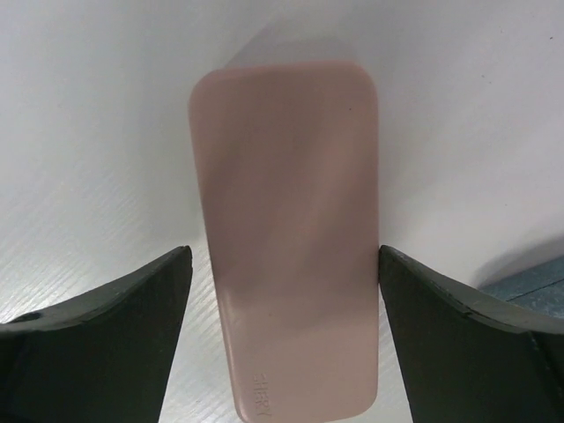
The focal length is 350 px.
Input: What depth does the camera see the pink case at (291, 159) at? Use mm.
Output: ~125 mm
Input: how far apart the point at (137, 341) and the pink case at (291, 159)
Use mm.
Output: ~76 mm
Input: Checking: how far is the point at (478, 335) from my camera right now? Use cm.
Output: ~7.1 cm
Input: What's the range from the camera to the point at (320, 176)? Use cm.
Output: ~12.8 cm
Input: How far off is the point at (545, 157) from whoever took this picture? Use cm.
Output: ~16.4 cm
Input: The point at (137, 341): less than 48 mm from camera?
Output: no
